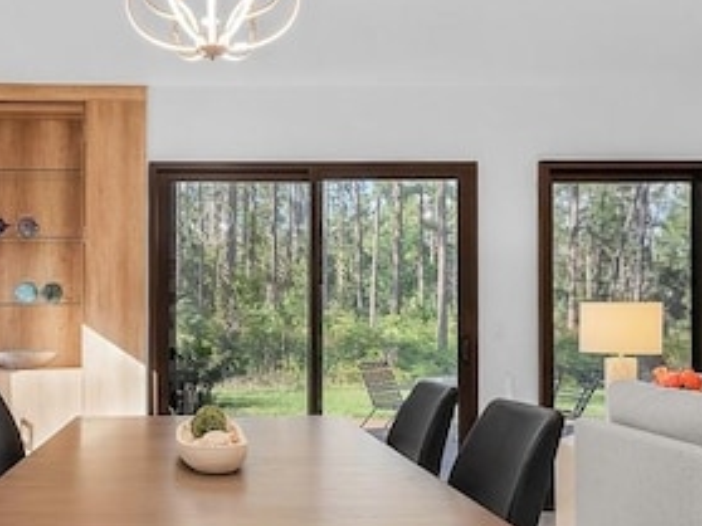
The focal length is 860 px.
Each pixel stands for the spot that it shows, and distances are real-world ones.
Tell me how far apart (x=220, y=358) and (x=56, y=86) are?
1891 mm

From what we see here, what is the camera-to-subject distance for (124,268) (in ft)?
16.2

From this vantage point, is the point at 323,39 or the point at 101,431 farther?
the point at 323,39

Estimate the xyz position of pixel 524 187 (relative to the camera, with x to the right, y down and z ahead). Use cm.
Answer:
(101, -44, 552)

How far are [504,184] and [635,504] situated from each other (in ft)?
8.44

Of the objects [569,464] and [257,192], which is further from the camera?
[257,192]

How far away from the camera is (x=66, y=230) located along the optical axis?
17.0 feet

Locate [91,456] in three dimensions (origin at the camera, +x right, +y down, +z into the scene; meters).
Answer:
(-0.68, 0.51, 2.15)

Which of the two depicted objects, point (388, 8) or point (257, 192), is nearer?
point (388, 8)

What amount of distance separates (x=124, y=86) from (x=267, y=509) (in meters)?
3.96

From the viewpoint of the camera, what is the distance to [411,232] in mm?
5423

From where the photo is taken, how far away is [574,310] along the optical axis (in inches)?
219

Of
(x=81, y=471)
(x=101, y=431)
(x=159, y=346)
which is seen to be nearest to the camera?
(x=81, y=471)

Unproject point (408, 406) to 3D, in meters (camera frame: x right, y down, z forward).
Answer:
(0.19, 0.49, 2.96)

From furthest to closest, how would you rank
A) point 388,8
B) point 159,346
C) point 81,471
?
1. point 159,346
2. point 388,8
3. point 81,471

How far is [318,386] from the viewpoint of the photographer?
207 inches

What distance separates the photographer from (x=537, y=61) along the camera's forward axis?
5.01m

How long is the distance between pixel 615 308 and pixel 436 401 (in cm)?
247

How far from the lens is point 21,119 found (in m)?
5.24

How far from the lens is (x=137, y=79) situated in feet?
16.3

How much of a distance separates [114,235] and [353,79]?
1.66 metres

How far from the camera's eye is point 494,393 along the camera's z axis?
5.40m

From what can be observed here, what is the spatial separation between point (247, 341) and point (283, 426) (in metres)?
2.35
